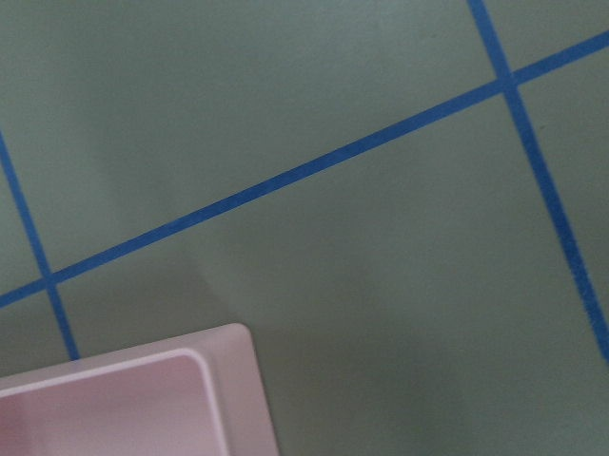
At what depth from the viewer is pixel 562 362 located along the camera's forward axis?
30.8 cm

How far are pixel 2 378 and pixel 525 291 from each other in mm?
437

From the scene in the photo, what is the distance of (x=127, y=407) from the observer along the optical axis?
0.373 meters

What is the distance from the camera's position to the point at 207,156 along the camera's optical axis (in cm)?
35.3

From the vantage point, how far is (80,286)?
381mm

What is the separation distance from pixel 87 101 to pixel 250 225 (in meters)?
0.179

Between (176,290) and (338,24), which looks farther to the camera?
(176,290)

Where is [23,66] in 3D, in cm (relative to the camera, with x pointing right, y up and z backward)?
(-24.7, 14.0, -38.4)

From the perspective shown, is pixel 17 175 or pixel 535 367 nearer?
pixel 535 367

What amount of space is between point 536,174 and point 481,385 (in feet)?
0.514

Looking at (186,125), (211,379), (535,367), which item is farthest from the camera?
(186,125)

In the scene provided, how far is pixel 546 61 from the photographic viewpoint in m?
0.303

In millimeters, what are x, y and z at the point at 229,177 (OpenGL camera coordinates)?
(-60, 39, -350)

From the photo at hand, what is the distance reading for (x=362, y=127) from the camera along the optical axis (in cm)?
32.9

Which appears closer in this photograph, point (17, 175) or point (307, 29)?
point (307, 29)

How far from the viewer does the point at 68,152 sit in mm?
379

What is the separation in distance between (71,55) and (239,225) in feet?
0.684

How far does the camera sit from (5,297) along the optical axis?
0.397 meters

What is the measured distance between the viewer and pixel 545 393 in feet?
1.020

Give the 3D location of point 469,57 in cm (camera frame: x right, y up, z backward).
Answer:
(11.7, 12.1, -31.2)

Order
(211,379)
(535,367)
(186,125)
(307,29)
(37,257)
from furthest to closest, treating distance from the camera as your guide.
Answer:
(37,257)
(186,125)
(307,29)
(535,367)
(211,379)

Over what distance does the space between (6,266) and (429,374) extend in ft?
1.234

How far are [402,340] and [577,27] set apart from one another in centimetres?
25.1
